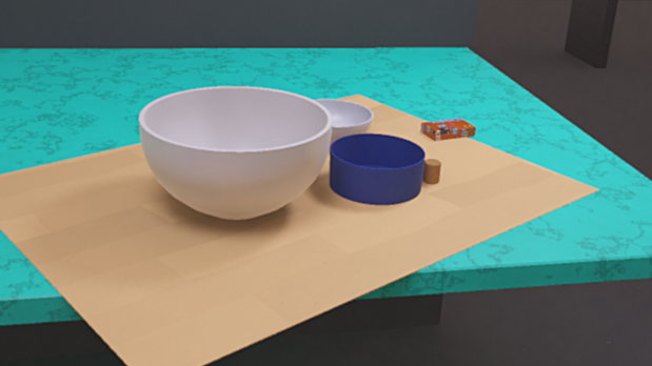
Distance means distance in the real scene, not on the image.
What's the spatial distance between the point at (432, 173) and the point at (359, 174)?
11 cm

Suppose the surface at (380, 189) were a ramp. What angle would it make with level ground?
89 deg

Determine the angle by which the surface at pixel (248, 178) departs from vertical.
8 deg

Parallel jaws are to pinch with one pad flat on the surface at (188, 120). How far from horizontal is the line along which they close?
12 deg

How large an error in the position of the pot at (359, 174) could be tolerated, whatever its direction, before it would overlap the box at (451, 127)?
12 cm

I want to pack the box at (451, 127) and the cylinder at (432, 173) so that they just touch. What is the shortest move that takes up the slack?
13 cm

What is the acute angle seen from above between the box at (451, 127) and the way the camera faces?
65 deg

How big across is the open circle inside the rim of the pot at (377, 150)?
11 cm

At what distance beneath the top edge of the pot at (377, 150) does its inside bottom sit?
4 cm

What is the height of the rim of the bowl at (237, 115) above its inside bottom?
10 cm

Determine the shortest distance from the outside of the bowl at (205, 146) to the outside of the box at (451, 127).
24 cm

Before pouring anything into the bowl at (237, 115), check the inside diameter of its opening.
19 cm

